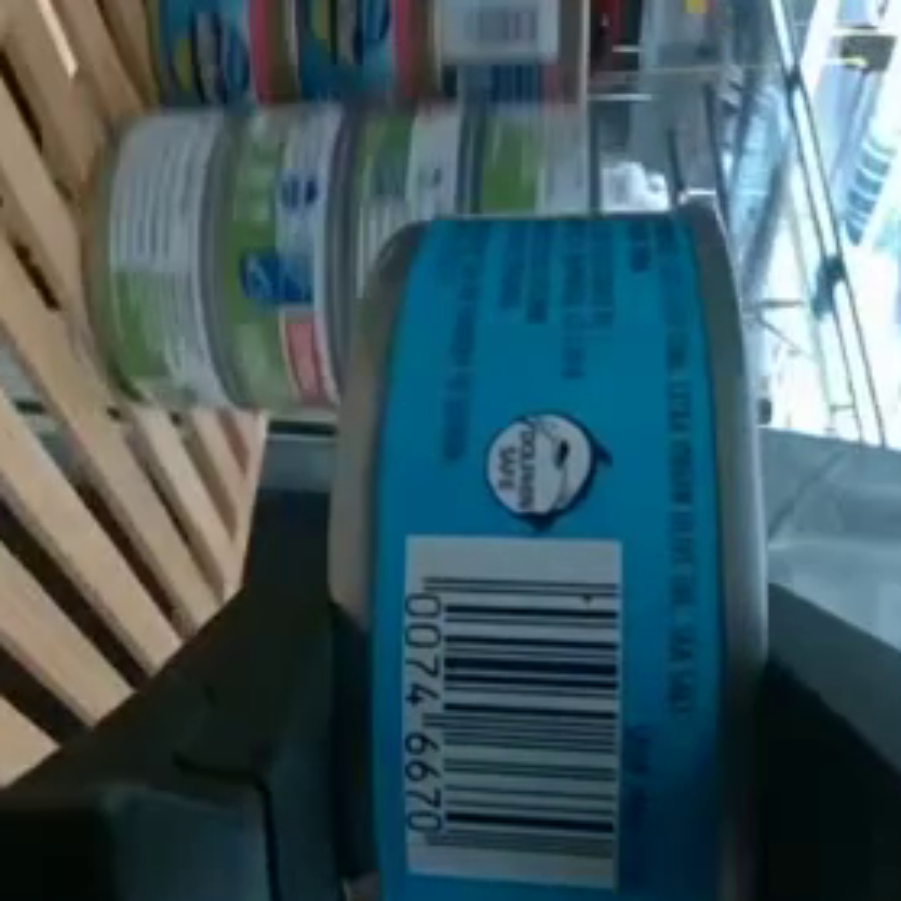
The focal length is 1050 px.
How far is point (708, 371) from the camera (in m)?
0.087
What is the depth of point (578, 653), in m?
0.082
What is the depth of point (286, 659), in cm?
7.5
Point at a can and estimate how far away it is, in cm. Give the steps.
Pixel: (552, 585)
Opposite edges: (332, 589), (766, 589)
Apparent size = 766 − 332 = 434 px
Physical size ≈ 3.4 cm
Depth = focal length × physical size ÷ apparent size = 1050 × 3.4 ÷ 434 = 8.2 cm
